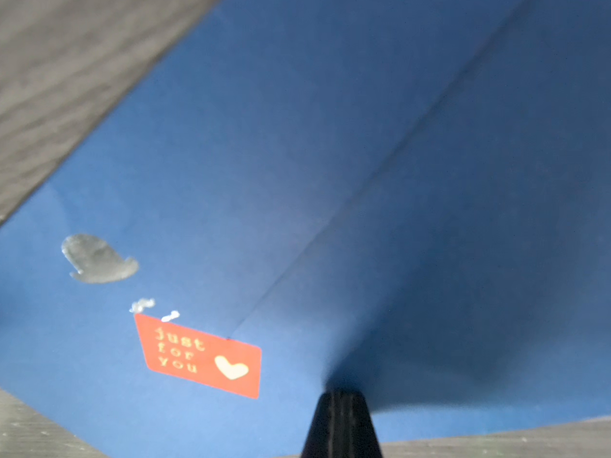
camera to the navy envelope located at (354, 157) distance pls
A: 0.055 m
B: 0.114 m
A
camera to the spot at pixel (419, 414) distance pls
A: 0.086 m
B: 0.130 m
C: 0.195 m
A
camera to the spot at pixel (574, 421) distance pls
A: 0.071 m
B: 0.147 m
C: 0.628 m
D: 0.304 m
A
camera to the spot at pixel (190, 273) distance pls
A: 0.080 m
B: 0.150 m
A
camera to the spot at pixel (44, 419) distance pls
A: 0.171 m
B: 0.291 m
A
